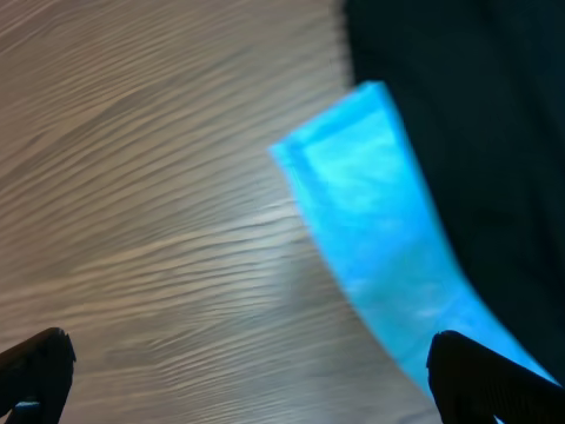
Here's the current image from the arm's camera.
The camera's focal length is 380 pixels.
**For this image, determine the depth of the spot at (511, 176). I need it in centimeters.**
Looks like 24.4 cm.

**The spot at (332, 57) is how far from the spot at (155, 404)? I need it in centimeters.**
Estimated: 29.6 cm.

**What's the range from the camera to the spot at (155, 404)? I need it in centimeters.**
Around 29.4 cm.

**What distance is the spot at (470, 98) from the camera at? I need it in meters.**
The depth is 0.244 m.

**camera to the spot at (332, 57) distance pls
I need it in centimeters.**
Maybe 27.5 cm.

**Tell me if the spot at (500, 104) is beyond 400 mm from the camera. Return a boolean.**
False

